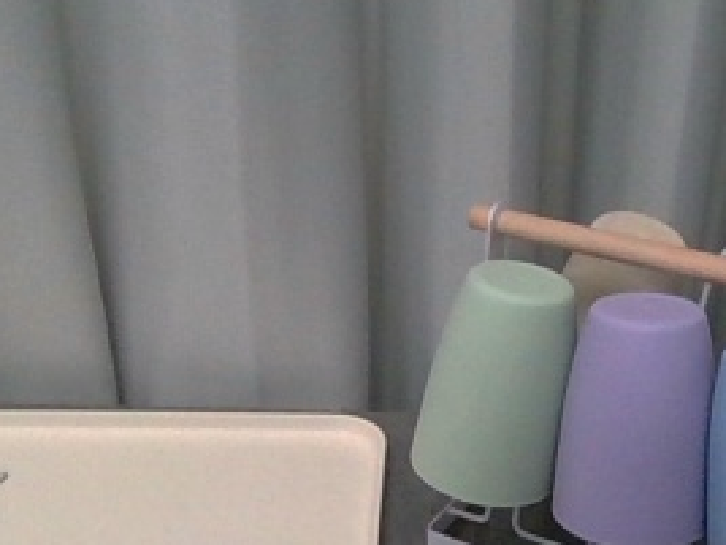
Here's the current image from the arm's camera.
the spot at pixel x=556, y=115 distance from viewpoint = 69.6 cm
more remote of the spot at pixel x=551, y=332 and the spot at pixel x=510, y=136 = The spot at pixel x=510, y=136
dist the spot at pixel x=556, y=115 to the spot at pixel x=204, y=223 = 23.1 cm
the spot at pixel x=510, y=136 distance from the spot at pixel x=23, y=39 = 28.9 cm
